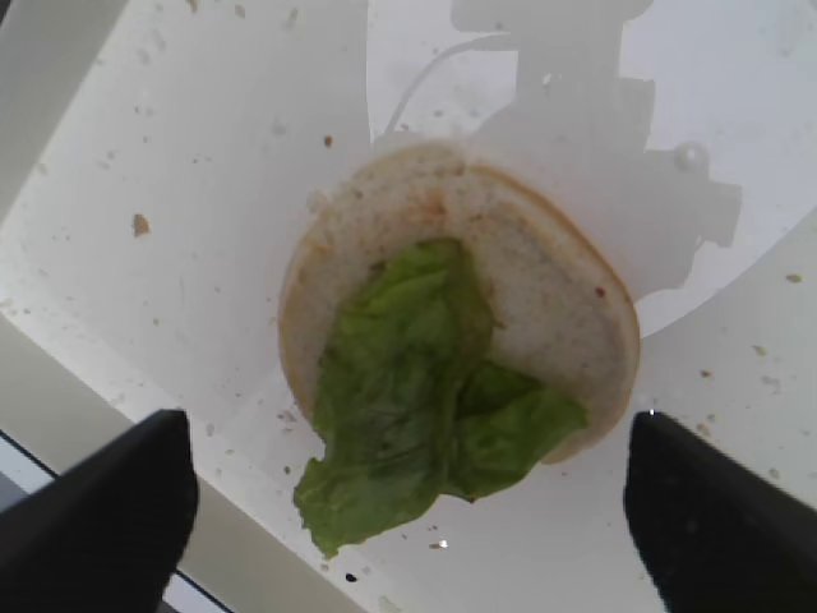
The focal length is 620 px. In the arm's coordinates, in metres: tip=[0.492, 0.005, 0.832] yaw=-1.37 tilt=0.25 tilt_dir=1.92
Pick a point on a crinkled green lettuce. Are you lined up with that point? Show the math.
Crinkled green lettuce: pixel (406, 385)
Where the gripper would land: (439, 386)
Gap right in the image ≈ -0.007 m
Gap up in the image ≈ 0.000 m
Image right, in the arm's axes = (cos(yaw), sin(yaw)) = (cos(-1.37), sin(-1.37)) = (0.199, -0.980)
Image up, in the arm's axes = (-sin(yaw), cos(yaw)) = (0.980, 0.199)
Move = gap right × image right + gap up × image up = -0.007 × (0.199, -0.980) + 0.000 × (0.980, 0.199) = (-0.001, 0.007) m
New position = tip + move = (0.492, 0.005) + (-0.001, 0.007) = (0.491, 0.012) m
Distance to move = √((-0.001)² + 0.007²) = 0.007 m
Lined up (within 0.02 m)? 0.007 < 0.02, so yes
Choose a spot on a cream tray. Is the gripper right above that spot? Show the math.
Cream tray: pixel (193, 153)
Where the gripper would land: (439, 386)
Gap right in the image ≈ -0.069 m
Gap up in the image ≈ 0.045 m
Image right, in the arm's axes = (cos(yaw), sin(yaw)) = (cos(-1.37), sin(-1.37)) = (0.199, -0.980)
Image up, in the arm's axes = (-sin(yaw), cos(yaw)) = (0.980, 0.199)
Move = gap right × image right + gap up × image up = -0.069 × (0.199, -0.980) + 0.045 × (0.980, 0.199) = (0.030, 0.077) m
New position = tip + move = (0.492, 0.005) + (0.030, 0.077) = (0.522, 0.082) m
Distance to move = √(0.030² + 0.077²) = 0.083 m
Lined up (within 0.02 m)? 0.083 ≥ 0.02, so no
